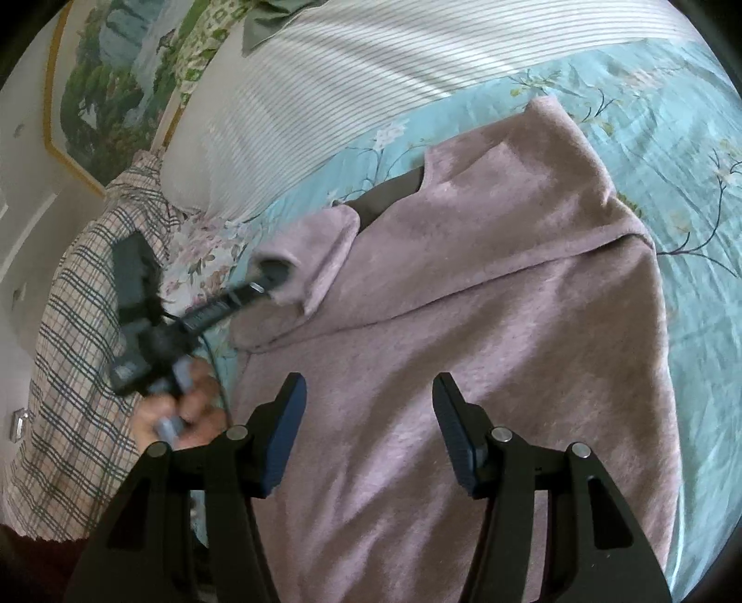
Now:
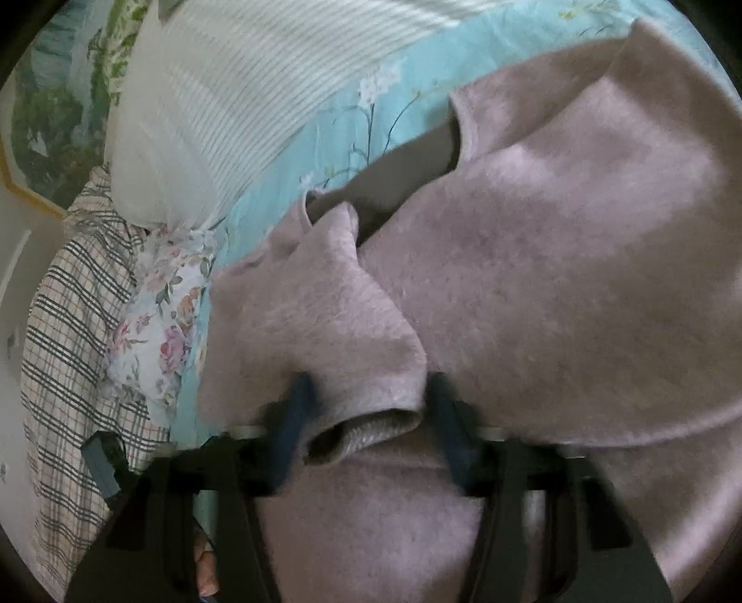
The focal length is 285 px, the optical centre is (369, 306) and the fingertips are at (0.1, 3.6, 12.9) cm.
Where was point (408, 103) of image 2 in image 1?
[404, 152]
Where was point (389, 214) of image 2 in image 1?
[378, 215]
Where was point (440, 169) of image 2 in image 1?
[410, 192]
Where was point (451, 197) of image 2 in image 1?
[410, 205]
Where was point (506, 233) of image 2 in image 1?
[432, 222]
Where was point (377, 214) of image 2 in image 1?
[373, 214]
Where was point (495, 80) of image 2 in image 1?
[452, 142]
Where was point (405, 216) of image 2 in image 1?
[386, 215]
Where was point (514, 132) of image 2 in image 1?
[451, 174]
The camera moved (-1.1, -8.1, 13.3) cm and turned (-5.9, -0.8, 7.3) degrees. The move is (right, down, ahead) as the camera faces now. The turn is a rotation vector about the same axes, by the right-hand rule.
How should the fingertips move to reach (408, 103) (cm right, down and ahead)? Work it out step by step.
Same point in image 1: (404, 152)
Lens distortion: too large to triangulate
Depth ≈ 19.9 cm
Right of the camera ≈ 3.4 cm
Down from the camera ≈ -17.6 cm
Offset = (right, down, depth) − fingertips = (3.4, -17.6, 19.9) − (0.1, 3.6, 12.9) = (3.3, -21.2, 7.0) cm
Between the fingers? no
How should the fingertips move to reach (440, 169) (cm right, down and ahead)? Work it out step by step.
Same point in image 1: (410, 192)
Lens distortion: too large to triangulate
Depth ≈ 14.9 cm
Right of the camera ≈ 4.2 cm
Down from the camera ≈ -8.0 cm
Offset = (right, down, depth) − fingertips = (4.2, -8.0, 14.9) − (0.1, 3.6, 12.9) = (4.1, -11.6, 2.0) cm
Between the fingers? no
